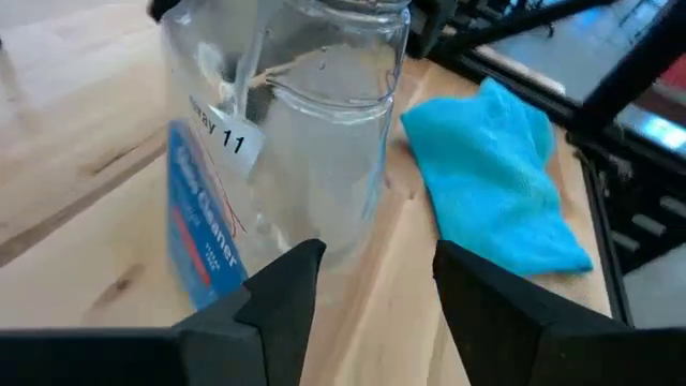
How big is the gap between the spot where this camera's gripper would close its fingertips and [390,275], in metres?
0.14

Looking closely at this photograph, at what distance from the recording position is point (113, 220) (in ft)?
0.67

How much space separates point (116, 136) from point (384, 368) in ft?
0.78

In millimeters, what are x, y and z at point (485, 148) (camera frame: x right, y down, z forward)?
(124, -43, 310)

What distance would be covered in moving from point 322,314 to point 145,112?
206 millimetres

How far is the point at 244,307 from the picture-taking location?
0.06 metres

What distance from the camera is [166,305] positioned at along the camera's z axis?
184 mm

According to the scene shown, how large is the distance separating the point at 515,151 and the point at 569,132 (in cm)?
22.1

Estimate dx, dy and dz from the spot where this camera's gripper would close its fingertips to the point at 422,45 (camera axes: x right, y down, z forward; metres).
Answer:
(0.034, -0.106, 0.089)

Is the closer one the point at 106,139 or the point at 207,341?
the point at 207,341

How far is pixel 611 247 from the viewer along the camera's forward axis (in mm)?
333

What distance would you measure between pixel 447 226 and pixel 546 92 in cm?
34.5

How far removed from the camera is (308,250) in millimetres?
96

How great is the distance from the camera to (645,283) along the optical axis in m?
0.34

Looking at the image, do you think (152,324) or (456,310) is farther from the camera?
(152,324)

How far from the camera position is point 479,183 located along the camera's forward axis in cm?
30.9

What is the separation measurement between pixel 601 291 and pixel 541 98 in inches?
11.92

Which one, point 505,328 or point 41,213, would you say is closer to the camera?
point 505,328

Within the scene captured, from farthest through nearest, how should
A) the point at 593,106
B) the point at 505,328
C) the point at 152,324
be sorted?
the point at 593,106 → the point at 152,324 → the point at 505,328

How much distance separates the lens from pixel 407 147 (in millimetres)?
343

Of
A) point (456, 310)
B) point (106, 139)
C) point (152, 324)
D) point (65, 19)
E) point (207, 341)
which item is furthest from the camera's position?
point (65, 19)

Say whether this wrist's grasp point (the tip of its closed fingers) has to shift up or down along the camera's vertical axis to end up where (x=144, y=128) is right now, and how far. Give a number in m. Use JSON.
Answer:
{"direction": "up", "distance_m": 0.070}

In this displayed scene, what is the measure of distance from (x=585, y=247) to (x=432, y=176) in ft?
0.52

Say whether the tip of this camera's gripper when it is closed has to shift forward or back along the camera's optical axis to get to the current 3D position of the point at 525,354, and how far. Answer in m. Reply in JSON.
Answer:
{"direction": "back", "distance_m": 0.048}

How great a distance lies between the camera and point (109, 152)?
0.769 ft

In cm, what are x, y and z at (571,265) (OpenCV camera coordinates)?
(18.4, 5.6, 28.0)

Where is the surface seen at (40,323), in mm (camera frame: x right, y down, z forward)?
(-145, 60, 162)
